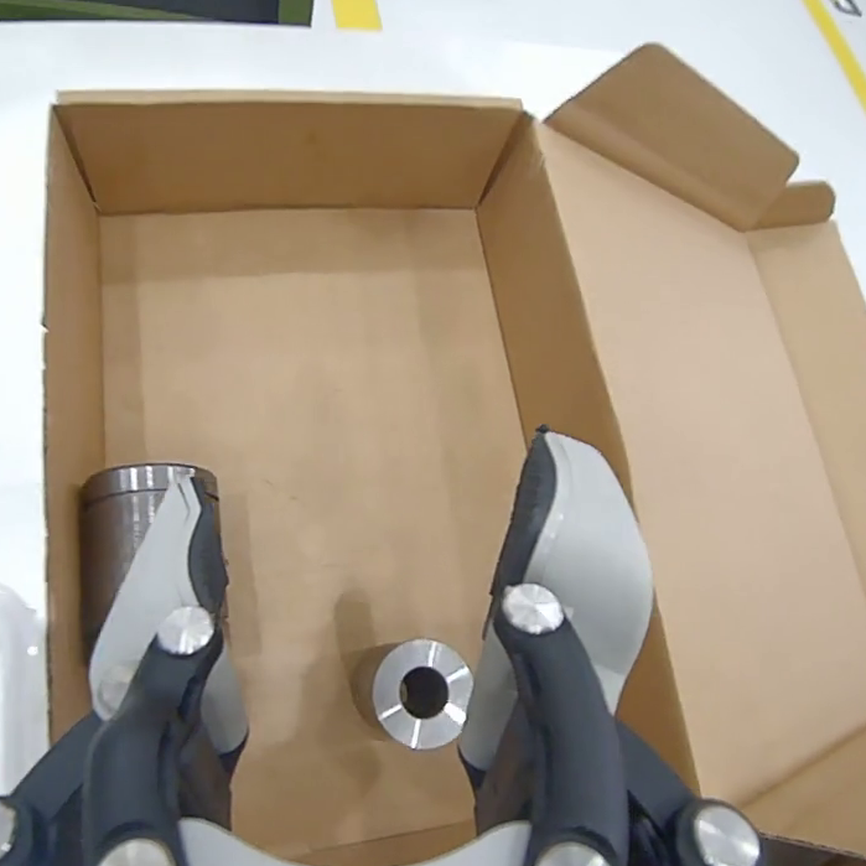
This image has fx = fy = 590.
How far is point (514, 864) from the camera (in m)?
0.060
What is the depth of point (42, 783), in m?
0.076
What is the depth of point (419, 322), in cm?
30.5
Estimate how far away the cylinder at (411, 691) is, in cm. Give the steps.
Physical span ≈ 3.6 cm
Endpoints: (399, 741), (424, 639)
Span in the image = sqrt((424 - 399)^2 + (741 - 639)^2) = 105 px
Distance = focal length * physical span / span in the image = 590 * 3.6 / 105 = 20.2 cm
